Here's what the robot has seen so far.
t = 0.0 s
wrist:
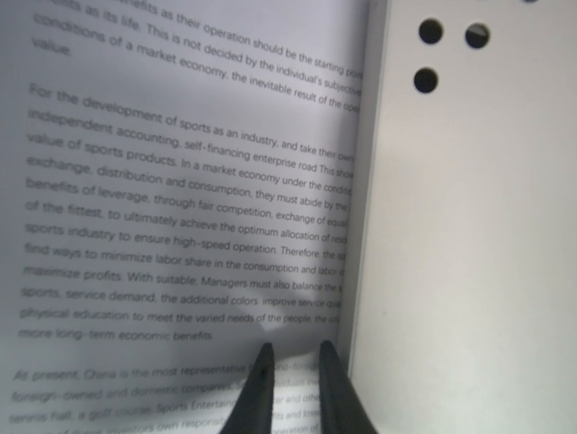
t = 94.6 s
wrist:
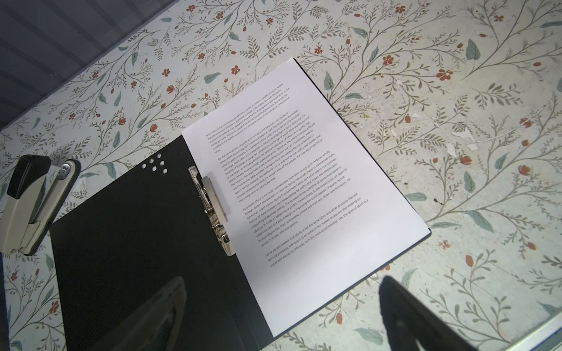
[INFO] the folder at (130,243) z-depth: 296 millimeters
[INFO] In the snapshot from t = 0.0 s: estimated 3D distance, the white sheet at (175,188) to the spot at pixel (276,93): 48 millimeters
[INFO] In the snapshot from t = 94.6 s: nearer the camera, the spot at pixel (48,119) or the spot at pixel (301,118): the spot at pixel (301,118)
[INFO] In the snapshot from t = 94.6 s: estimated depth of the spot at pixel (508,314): 198 millimeters
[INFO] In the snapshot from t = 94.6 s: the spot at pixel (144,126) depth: 352 millimeters
